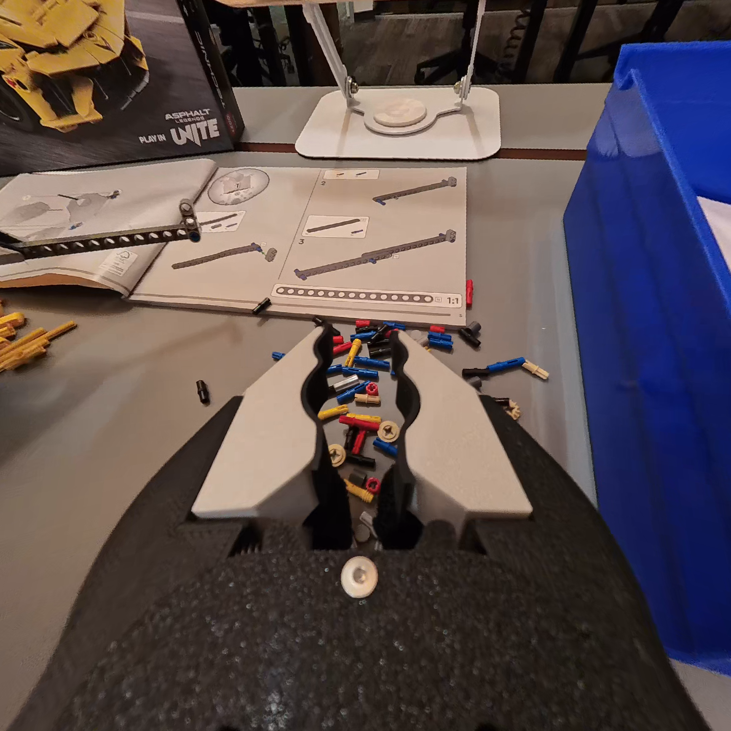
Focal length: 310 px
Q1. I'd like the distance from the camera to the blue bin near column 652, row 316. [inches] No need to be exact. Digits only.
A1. 5

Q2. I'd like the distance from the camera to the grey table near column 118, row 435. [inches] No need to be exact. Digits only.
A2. 8

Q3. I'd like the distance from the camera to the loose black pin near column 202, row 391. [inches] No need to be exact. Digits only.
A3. 8

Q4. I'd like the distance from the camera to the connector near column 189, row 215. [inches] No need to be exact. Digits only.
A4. 7

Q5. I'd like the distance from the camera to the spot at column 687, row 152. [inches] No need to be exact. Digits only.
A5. 8

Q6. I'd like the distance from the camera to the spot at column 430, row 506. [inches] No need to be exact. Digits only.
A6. 3

